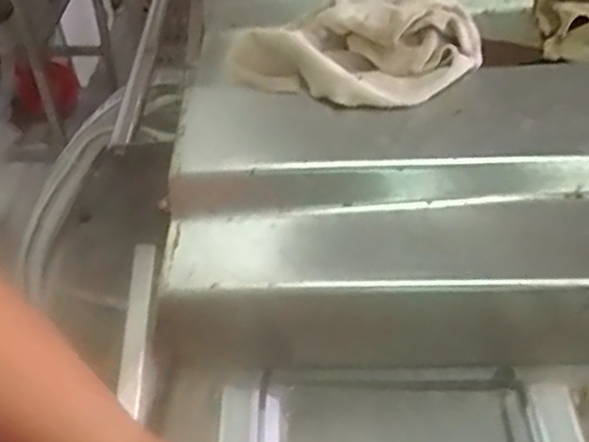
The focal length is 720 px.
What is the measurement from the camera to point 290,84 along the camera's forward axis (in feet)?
2.349

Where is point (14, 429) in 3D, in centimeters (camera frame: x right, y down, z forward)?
(-15.2, 11.3, 38.1)

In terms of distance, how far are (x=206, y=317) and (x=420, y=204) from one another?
0.206 m

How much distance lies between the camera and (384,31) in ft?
2.303

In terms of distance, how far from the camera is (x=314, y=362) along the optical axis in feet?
2.026

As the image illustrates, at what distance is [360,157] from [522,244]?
15.2 centimetres

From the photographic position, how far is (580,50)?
72.5cm

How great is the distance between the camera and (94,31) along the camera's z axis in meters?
2.180

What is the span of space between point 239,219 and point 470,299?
20.0 cm

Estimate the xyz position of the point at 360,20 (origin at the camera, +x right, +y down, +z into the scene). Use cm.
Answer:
(6.4, -19.7, 71.9)

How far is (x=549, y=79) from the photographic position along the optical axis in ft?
2.237

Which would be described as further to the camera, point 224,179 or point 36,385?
point 224,179

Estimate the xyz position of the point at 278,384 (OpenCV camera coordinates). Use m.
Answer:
(-0.015, 0.140, 0.617)

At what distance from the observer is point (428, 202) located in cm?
61.3

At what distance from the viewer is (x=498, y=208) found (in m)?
0.613

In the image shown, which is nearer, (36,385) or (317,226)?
(36,385)

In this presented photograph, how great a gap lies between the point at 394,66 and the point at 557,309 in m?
0.287

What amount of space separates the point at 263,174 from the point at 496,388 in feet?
0.859

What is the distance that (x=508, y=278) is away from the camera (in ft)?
1.855

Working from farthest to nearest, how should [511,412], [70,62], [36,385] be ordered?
[70,62] → [511,412] → [36,385]

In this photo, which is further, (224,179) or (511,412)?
(224,179)

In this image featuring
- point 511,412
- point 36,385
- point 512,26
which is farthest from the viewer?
point 512,26

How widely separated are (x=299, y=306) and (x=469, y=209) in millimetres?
163
